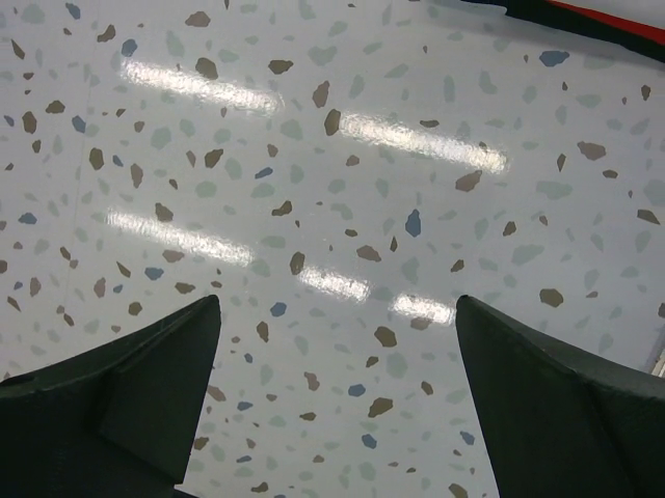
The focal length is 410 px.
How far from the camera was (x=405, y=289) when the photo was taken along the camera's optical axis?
1.117 ft

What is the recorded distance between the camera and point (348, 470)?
381 millimetres

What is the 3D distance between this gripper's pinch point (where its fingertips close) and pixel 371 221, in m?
0.192

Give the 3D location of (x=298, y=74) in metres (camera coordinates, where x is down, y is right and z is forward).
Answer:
(-0.143, -0.033, 0.321)

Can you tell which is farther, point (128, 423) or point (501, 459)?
point (501, 459)

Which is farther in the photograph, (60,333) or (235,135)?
(60,333)

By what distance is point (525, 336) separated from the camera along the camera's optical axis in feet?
0.331

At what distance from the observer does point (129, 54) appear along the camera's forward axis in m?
0.338

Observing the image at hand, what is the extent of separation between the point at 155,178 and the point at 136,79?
8.4 centimetres

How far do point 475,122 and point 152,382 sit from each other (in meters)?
0.289

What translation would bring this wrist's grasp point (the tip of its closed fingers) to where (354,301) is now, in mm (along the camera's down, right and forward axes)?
(21, 13, 200)

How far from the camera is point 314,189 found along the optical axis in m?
0.336

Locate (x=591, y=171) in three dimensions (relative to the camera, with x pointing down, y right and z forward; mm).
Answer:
(-63, 187, 302)

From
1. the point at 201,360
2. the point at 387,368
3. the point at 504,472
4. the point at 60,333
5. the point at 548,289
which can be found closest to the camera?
the point at 504,472

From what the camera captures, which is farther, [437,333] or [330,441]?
[330,441]

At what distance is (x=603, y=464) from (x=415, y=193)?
271 mm

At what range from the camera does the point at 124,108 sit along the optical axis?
348 mm

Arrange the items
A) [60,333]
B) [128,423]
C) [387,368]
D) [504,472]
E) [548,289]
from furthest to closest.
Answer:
1. [60,333]
2. [387,368]
3. [548,289]
4. [504,472]
5. [128,423]

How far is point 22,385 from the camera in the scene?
0.221 feet

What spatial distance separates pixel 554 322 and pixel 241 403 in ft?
0.935

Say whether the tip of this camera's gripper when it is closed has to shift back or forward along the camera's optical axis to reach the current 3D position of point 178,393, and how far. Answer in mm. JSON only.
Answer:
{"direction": "back", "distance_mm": 39}

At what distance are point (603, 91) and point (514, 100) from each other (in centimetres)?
6.1

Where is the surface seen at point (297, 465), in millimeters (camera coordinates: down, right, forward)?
(201, -41, 388)

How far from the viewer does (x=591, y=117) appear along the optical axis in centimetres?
29.5

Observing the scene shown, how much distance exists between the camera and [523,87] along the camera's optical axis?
0.298 m

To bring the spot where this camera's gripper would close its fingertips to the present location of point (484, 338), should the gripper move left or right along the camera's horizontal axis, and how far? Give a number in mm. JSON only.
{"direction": "right", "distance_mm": 44}

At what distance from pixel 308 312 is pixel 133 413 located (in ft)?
0.892
